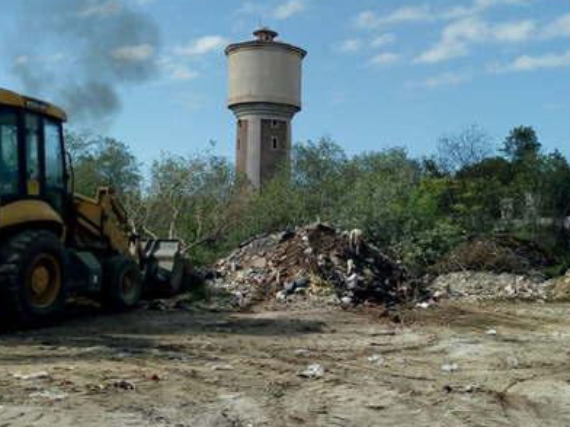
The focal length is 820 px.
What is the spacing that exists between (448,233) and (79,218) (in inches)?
455

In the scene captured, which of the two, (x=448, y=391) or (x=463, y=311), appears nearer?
(x=448, y=391)

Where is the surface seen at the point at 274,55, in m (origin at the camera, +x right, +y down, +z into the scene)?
(-0.52, -7.51, 39.21)

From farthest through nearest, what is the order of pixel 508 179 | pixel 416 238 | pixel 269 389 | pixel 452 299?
pixel 508 179 > pixel 416 238 > pixel 452 299 > pixel 269 389

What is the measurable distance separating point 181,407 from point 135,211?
17663 mm

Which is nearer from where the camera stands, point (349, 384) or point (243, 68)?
point (349, 384)

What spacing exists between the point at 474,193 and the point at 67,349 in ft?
61.9

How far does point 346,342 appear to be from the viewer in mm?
10125

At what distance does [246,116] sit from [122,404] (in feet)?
112

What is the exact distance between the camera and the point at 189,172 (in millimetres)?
26253

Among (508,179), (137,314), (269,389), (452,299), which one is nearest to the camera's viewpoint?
(269,389)

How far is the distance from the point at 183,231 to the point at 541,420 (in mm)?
17694

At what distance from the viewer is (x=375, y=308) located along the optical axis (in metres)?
13.9

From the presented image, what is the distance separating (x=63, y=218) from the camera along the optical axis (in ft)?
38.6

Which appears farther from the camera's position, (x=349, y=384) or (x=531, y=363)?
(x=531, y=363)

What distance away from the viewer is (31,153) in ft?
35.2

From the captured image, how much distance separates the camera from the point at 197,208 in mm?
24237

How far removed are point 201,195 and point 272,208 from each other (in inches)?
91.6

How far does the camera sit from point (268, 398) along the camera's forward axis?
6.72 meters

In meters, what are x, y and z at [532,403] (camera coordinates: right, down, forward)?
(2.08, 1.59, 6.87)

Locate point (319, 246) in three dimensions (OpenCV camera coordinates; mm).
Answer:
(660, 631, 15886)

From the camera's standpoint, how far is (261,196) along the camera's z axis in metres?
26.0

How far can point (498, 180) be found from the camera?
1047 inches
